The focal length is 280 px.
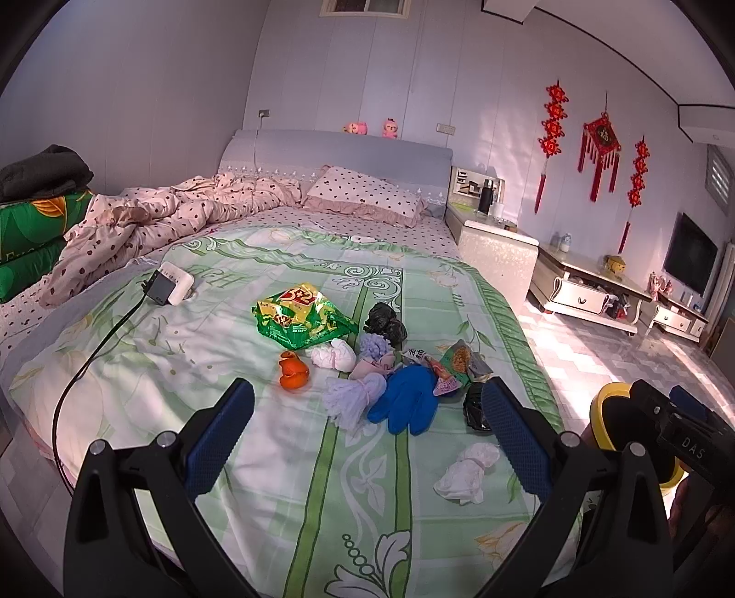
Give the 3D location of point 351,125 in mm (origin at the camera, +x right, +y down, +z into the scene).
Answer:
(-151, -1521, 2144)

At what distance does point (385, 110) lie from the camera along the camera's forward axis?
6.869 feet

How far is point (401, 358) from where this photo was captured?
0.480m

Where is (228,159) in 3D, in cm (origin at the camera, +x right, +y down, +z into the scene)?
(-127.9, -127.0, 211.9)

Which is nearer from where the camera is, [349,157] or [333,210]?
[333,210]

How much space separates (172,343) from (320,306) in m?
0.273

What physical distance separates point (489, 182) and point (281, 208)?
4.943 feet

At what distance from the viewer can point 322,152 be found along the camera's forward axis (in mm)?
2059

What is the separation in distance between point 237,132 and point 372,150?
1.382 m

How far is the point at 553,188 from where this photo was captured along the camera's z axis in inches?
83.28

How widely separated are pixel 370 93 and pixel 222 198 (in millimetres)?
1600

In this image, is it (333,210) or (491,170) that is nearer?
(333,210)

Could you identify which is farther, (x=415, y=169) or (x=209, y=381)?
(x=415, y=169)

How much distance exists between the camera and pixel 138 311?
1.426 ft

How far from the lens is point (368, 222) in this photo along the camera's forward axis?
171.8 centimetres

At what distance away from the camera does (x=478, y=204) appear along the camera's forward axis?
2046 millimetres

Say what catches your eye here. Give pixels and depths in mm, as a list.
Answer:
- bed [294, 515]: 199 mm

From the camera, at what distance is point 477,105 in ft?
6.331
